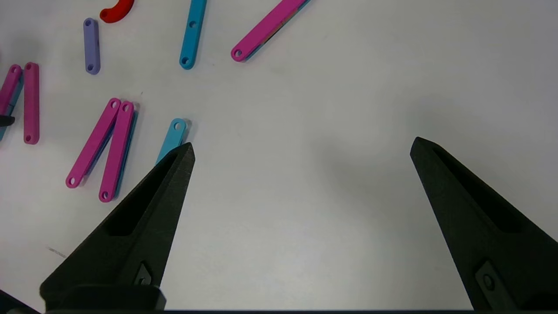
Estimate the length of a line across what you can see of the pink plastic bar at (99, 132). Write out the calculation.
Actual span ≈ 12.9 cm
Edges: (70, 187), (118, 99)
Span in pixels = √((118 − 70)² + (187 − 99)²) = 100 px
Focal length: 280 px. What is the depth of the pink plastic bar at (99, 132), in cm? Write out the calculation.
Depth = focal length × actual span / span in pixels = 280 × 12.9 / 100 = 36.1 cm
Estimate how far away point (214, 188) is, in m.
0.32
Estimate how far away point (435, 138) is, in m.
0.28
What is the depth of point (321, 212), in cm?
29.2
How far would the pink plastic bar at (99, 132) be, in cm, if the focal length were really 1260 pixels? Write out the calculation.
Depth = focal length × actual span / span in pixels = 1260 × 12.9 / 100 = 162.5 cm
